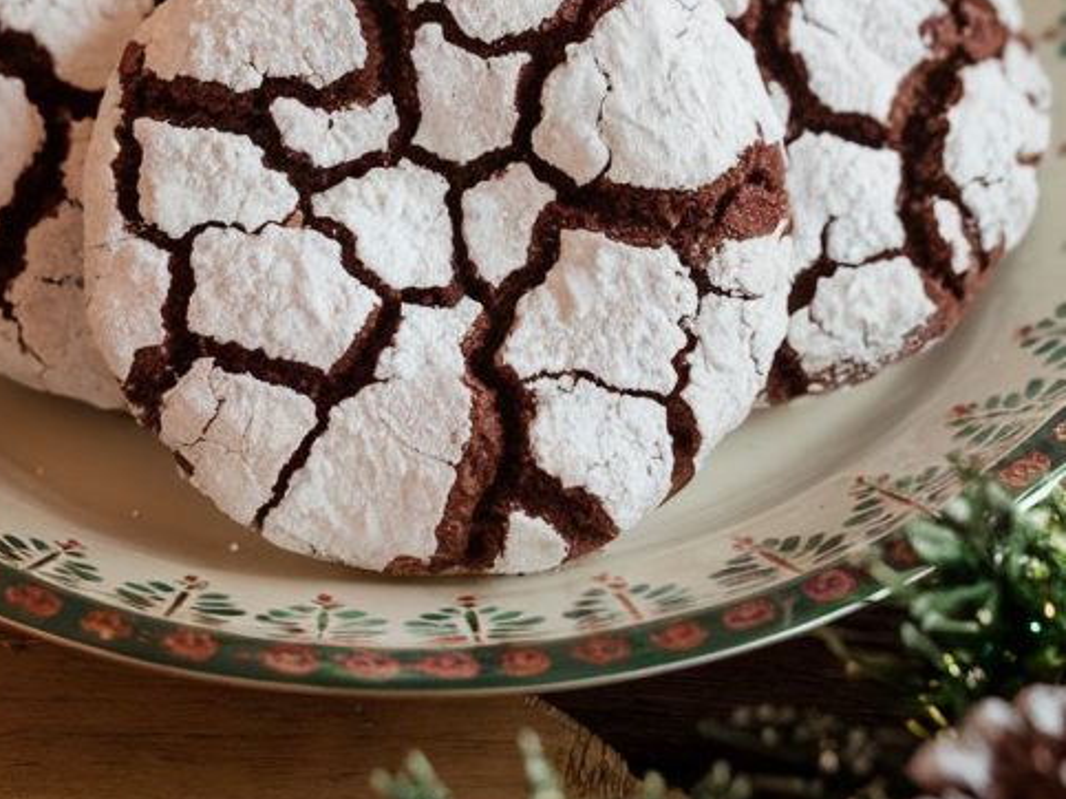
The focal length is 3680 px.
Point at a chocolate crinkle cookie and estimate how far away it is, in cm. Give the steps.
Position in the image: (440, 224)
Opposite edges: (133, 47), (744, 413)
Size in pixels = sqrt((744 - 133)^2 + (413 - 47)^2) = 712 px
Physical size ≈ 6.8 cm
Depth = focal length * physical size / size in pixels = 3680 * 6.8 / 712 = 35.1 cm
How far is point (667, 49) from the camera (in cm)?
35.2
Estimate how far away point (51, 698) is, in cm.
35.9
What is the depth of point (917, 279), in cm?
36.5
